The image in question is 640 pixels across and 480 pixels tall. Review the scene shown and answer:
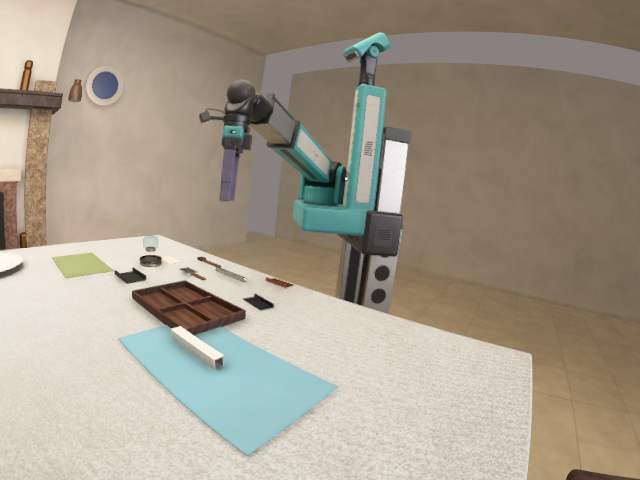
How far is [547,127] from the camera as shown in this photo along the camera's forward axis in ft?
10.52

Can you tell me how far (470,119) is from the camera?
3774 millimetres

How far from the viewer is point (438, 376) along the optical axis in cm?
51.7

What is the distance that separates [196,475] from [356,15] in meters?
3.87

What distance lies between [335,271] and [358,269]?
2418 mm

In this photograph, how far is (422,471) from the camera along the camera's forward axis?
0.30 metres

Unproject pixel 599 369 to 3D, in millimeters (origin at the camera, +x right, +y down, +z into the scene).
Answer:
(2200, 1019, 1746)

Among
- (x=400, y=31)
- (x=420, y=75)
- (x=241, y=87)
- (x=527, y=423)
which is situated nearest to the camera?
(x=527, y=423)

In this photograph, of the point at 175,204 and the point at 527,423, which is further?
the point at 175,204

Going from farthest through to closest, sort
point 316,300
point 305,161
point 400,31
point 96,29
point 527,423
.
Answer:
point 400,31 > point 96,29 > point 305,161 > point 316,300 > point 527,423

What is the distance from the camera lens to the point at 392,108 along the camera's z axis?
4377 mm

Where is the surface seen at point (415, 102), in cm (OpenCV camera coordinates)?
(134.6, -193.7, 417.3)

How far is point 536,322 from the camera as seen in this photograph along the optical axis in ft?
9.00

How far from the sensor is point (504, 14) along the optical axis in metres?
2.26

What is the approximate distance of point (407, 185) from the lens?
4381 mm

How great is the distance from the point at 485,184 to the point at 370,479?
4164 mm

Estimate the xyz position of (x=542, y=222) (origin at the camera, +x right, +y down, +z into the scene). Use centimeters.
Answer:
(276.2, -21.7, 338.5)

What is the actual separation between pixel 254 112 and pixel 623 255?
440.3cm

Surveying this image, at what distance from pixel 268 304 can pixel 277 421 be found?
16.06 inches

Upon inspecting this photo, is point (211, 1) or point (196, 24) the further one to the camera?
point (196, 24)

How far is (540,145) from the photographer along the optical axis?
3295mm

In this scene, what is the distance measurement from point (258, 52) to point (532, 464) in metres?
5.41

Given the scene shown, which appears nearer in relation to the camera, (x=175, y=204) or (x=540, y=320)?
(x=540, y=320)
